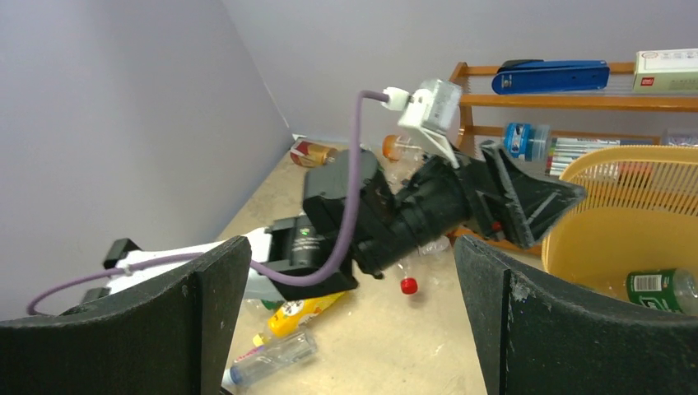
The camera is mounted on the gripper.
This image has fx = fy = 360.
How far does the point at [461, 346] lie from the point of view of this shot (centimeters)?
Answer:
approx. 61.0 centimeters
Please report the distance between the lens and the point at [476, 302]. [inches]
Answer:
approx. 4.9 inches
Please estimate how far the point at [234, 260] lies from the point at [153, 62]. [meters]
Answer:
approx. 0.872 meters
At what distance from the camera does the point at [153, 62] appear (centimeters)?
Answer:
approx. 81.2 centimeters
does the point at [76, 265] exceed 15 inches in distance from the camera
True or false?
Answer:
true
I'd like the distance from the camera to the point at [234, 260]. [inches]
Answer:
approx. 5.1 inches
